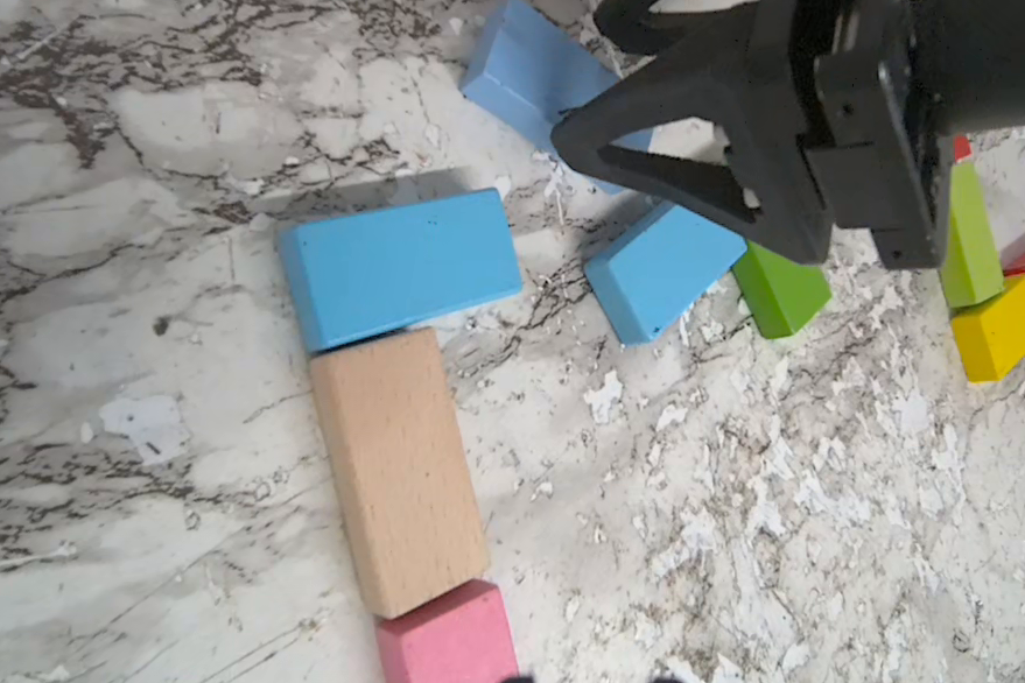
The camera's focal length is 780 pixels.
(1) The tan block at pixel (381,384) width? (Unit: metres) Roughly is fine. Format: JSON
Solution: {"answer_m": 0.03}
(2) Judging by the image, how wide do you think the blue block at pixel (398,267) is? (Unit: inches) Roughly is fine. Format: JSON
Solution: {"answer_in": 1}
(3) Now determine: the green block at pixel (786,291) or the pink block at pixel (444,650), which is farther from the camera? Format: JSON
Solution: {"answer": "green block"}
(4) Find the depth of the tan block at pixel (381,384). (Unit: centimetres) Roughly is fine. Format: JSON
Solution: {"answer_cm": 19}
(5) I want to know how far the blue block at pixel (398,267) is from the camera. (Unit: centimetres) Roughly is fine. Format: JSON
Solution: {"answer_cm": 20}
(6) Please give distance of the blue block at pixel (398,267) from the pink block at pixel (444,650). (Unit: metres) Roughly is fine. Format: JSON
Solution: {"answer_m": 0.09}
